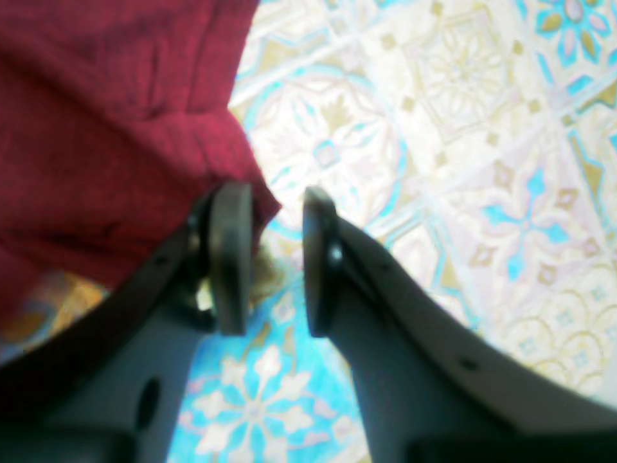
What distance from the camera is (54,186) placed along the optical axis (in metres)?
0.13

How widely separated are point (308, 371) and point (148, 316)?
12.6 cm

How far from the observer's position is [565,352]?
221 mm

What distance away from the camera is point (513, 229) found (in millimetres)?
208

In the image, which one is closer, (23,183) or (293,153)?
(23,183)

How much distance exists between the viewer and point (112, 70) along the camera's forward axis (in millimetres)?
138

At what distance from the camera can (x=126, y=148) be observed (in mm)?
134

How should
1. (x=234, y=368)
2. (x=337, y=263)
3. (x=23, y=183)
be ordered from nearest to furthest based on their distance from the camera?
(x=337, y=263)
(x=23, y=183)
(x=234, y=368)

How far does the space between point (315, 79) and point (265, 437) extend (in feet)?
0.58

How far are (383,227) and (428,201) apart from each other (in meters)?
0.03

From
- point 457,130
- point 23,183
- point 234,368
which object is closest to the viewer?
point 23,183

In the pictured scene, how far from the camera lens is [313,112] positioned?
173 millimetres

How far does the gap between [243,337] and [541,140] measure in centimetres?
19.6

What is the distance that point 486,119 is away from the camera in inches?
7.95

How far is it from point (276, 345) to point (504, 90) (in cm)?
18.4

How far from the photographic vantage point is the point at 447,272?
196 millimetres

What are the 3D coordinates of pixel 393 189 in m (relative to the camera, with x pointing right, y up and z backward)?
(0.042, 0.021, -0.186)

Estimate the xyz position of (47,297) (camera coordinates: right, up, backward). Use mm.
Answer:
(-107, -27, -134)

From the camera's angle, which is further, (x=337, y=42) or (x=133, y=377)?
(x=337, y=42)

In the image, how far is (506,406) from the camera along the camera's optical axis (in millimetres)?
49

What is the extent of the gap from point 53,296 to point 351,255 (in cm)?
12.6

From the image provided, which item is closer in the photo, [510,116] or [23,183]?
[23,183]

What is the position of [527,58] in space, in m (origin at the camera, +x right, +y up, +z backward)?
(0.121, 0.097, -0.210)
